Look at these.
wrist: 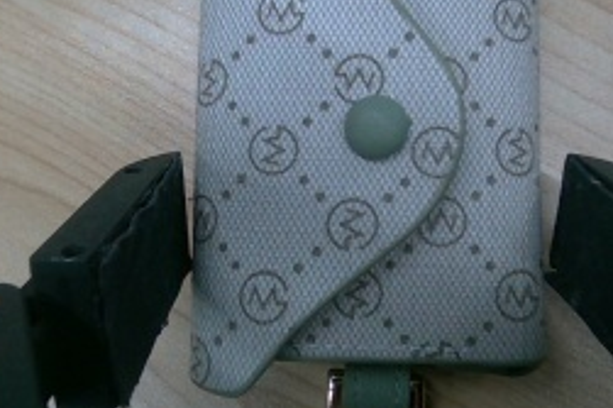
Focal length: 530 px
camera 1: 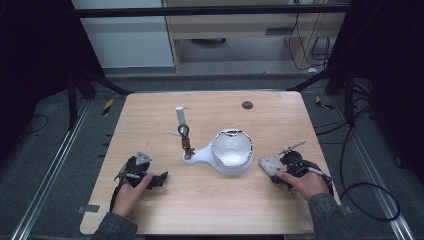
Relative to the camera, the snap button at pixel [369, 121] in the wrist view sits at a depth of 86 millimetres.
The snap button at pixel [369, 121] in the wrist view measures 10 millimetres across.
